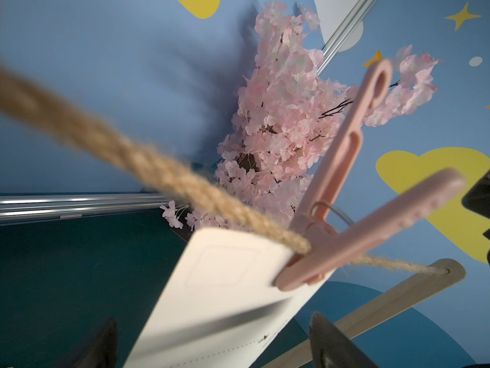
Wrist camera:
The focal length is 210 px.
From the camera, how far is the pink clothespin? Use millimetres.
84
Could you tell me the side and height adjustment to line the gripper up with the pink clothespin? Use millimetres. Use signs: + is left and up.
[-54, +68]
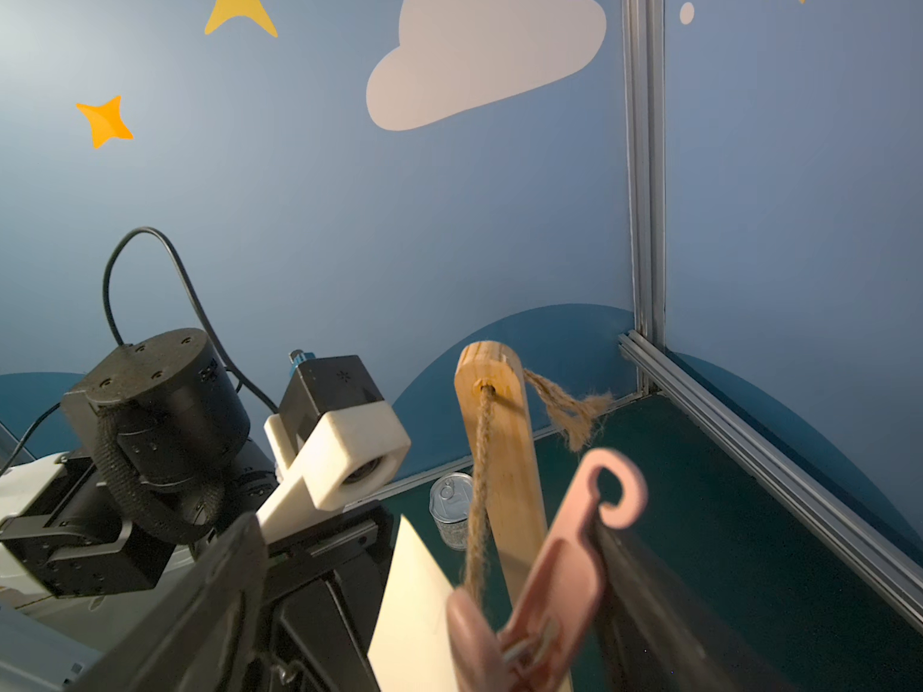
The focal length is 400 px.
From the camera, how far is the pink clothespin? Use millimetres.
82
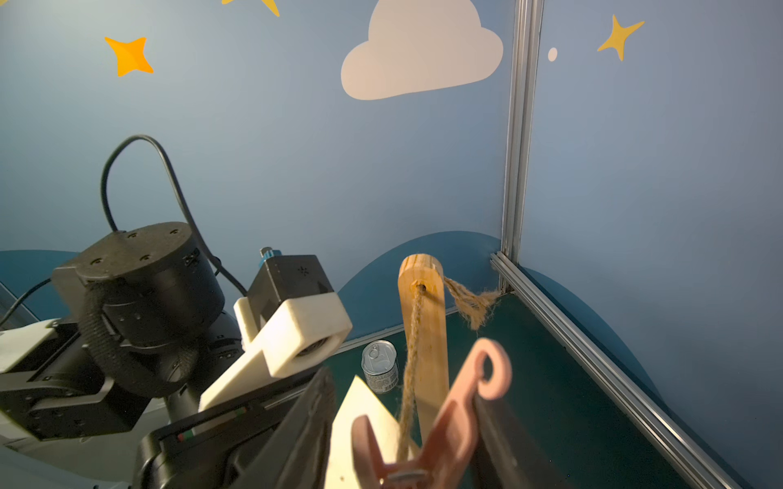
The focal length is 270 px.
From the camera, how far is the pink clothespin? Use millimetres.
81
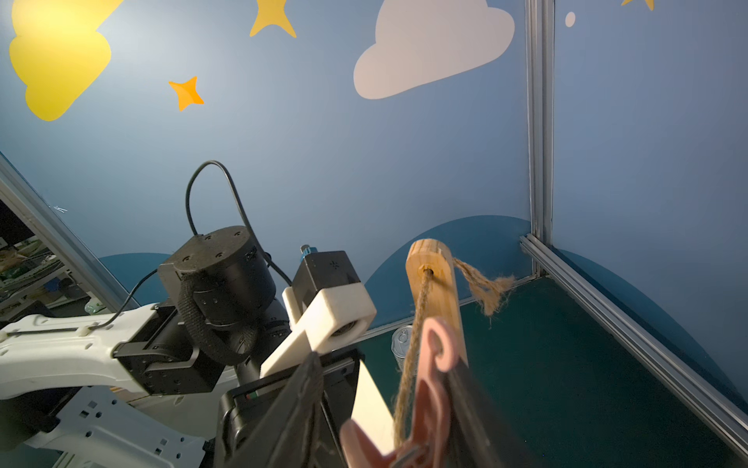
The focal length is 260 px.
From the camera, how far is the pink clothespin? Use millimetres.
80
